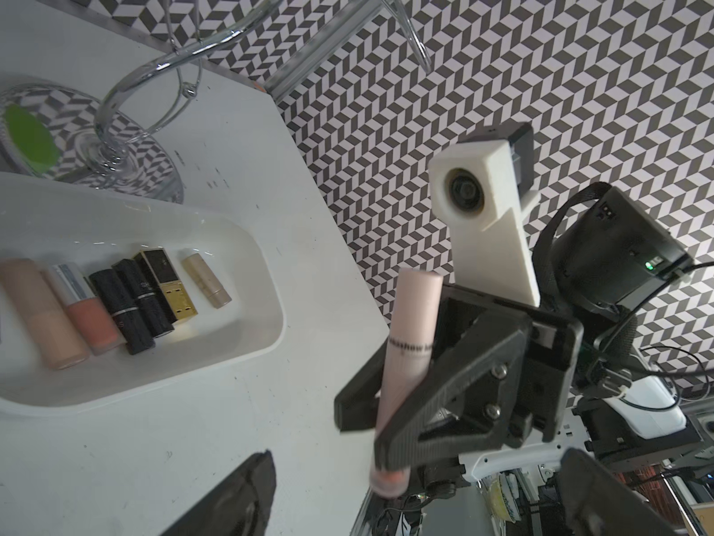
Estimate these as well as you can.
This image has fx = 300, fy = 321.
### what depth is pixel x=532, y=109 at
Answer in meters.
About 0.585 m

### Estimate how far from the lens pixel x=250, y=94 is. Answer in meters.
About 0.703 m

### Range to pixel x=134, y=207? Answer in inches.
About 13.1 in

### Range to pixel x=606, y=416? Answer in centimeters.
About 35.0 cm

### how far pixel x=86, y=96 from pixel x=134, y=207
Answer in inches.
About 6.0 in

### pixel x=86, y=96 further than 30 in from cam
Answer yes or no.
No

